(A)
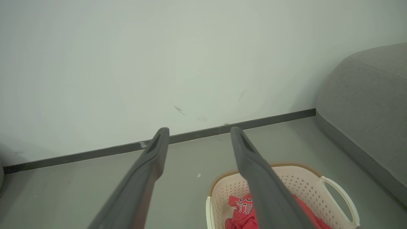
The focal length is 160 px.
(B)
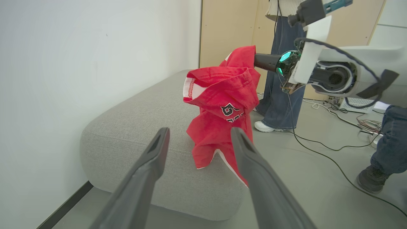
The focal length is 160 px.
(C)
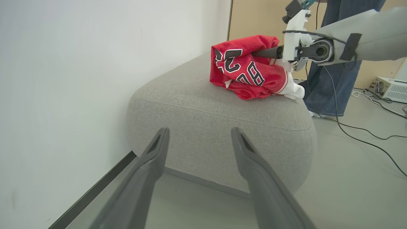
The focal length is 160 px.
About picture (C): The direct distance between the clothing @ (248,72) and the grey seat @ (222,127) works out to 14.3 cm.
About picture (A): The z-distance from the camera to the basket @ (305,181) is 40.3 cm.
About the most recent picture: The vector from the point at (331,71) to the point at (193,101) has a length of 89.8 cm.
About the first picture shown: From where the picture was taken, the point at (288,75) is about 60.6 cm away.
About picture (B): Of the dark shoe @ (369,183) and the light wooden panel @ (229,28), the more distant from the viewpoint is the light wooden panel.
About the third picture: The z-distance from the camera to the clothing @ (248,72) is 35.8 cm.
